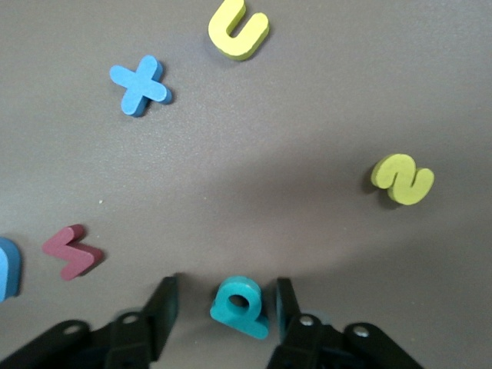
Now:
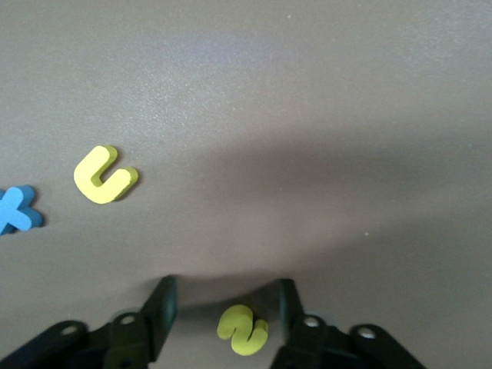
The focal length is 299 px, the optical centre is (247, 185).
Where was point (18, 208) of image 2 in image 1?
[153, 78]
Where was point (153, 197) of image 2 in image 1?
[284, 49]
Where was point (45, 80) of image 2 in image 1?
out of view
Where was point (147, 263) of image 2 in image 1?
[284, 122]
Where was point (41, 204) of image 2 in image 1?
[170, 78]
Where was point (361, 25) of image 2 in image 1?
out of view
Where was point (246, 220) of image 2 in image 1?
[385, 55]
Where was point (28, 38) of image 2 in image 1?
out of view
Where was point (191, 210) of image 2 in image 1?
[325, 55]
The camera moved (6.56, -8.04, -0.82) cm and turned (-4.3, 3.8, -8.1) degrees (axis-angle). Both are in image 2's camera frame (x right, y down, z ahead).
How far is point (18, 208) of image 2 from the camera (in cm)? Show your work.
Same point in image 1: (153, 78)
Lens distortion: small
Without the rotation = (153, 78) rotated by (4.3, -3.8, 8.1) degrees = (146, 35)
Shift in y = 35 - 208 = -173 px
Pixels from centre = 35 - 185 = -150 px
Depth = (focal length * move down - pixels from centre * move ahead) / shift = (299 * (-8.04) - (-150) * (-0.82)) / (-173) = (-2403.96 - 123) / (-173) = -2526.96 / (-173) = 14.6 cm
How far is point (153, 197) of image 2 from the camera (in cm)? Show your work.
Same point in image 1: (284, 49)
Lens distortion: small
Without the rotation = (284, 49) rotated by (4.3, -3.8, 8.1) degrees = (286, 28)
Shift in y = 28 - 197 = -169 px
Pixels from centre = 28 - 185 = -157 px
Depth = (focal length * move down - pixels from centre * move ahead) / shift = (299 * (-8.04) - (-157) * (-0.82)) / (-169) = (-2403.96 - 128.74) / (-169) = -2532.7 / (-169) = 15.0 cm
